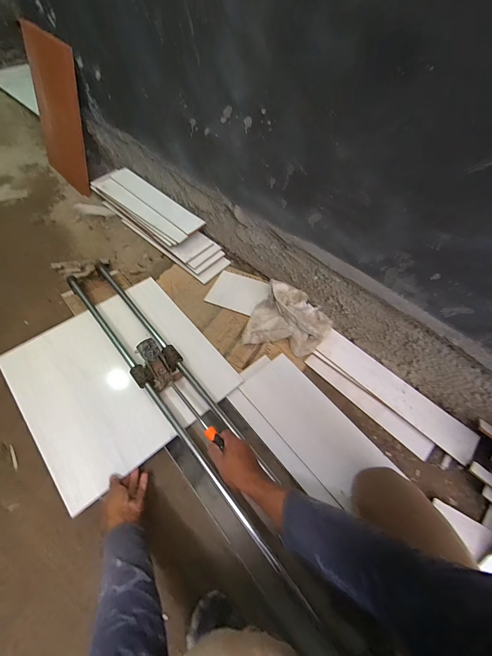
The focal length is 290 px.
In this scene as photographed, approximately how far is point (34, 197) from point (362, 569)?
177.1cm

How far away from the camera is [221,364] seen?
86.8cm

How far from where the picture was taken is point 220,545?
0.673 meters

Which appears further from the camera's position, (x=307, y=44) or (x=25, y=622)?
(x=25, y=622)

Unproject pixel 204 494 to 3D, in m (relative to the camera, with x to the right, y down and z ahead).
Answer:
(-0.098, 0.397, 0.697)

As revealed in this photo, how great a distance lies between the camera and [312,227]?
73.2cm

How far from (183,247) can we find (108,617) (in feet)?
3.241

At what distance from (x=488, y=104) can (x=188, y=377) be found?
0.765m

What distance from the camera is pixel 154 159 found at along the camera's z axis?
1.110 meters

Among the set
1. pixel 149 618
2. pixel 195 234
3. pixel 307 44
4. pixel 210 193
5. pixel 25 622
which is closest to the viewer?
pixel 149 618

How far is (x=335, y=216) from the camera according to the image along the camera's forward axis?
67.2 centimetres

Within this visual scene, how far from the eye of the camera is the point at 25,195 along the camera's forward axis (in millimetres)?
1371

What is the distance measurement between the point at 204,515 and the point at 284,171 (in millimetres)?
849

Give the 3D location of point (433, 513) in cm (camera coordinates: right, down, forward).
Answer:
(37.1, 36.6, 57.7)

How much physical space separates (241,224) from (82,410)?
0.720 metres

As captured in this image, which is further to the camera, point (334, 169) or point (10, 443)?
point (10, 443)

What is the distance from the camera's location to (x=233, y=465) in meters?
0.554

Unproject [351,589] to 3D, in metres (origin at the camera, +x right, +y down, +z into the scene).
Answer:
(0.141, 0.350, 0.391)

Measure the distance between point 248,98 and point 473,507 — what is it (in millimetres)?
1126

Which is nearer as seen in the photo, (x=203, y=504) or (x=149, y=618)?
(x=149, y=618)

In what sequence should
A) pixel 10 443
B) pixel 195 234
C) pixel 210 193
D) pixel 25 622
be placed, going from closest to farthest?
1. pixel 25 622
2. pixel 10 443
3. pixel 210 193
4. pixel 195 234

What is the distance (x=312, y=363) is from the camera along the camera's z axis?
916mm

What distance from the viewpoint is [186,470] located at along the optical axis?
0.716 metres
